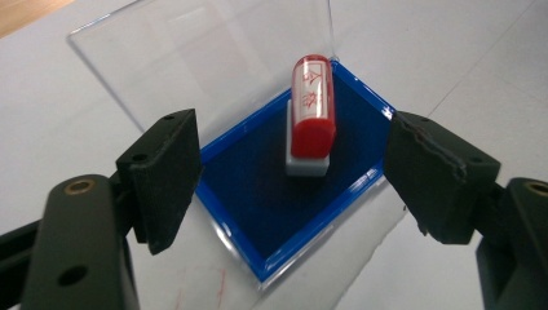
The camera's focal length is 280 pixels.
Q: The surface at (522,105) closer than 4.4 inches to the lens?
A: No
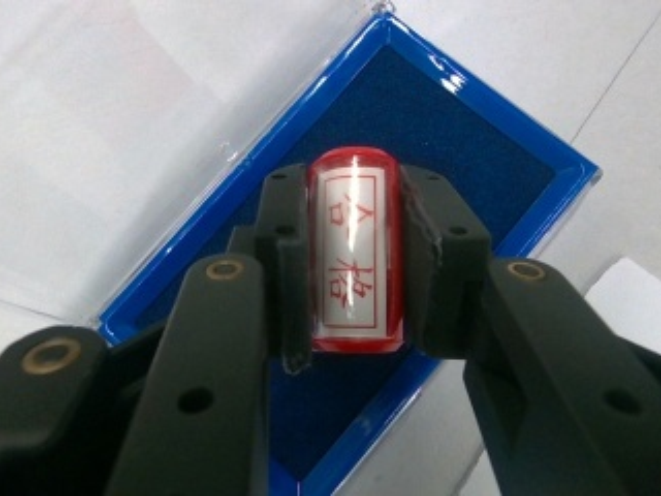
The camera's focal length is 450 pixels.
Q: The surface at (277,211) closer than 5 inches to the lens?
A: Yes
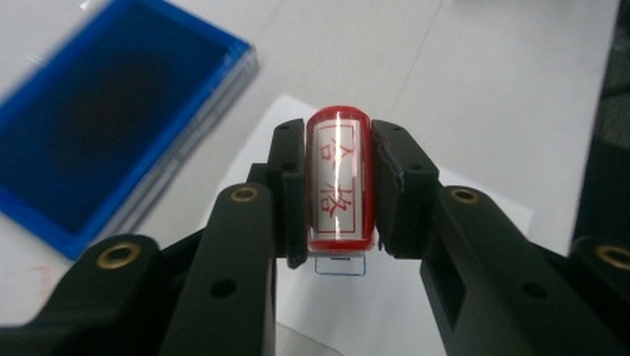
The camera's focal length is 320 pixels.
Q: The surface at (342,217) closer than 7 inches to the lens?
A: Yes
